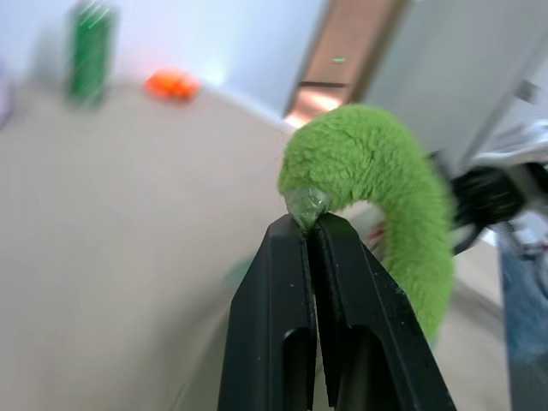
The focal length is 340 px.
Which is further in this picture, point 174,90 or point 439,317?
point 174,90

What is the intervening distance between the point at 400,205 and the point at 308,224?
0.030 metres

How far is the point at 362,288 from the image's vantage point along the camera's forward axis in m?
0.063

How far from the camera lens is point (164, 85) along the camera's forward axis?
2.089ft

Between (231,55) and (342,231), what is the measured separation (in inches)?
34.89

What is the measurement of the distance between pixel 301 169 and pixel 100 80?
50.5 cm

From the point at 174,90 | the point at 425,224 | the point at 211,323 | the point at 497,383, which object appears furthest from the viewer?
the point at 174,90

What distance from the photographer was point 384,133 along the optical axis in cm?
9.6

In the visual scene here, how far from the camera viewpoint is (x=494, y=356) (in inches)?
14.21

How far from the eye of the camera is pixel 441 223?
10.1cm

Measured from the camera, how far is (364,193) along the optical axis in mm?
99

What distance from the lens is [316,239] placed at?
3.34 inches

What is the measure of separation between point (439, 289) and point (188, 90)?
2.180 ft

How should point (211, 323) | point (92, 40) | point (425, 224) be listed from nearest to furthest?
point (425, 224), point (211, 323), point (92, 40)

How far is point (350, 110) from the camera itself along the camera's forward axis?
0.323 ft

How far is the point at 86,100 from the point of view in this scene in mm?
483

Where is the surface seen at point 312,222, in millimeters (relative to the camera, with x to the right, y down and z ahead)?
(10, 4, 90)

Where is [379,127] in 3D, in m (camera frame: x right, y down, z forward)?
(0.030, -0.023, 0.096)

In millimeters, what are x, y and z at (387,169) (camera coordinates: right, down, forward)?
(32, -11, 96)

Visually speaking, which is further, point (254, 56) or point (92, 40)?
point (254, 56)

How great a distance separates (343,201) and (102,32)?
0.502 metres

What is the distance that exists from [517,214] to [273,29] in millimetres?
884

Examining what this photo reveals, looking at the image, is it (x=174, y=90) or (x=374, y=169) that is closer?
(x=374, y=169)
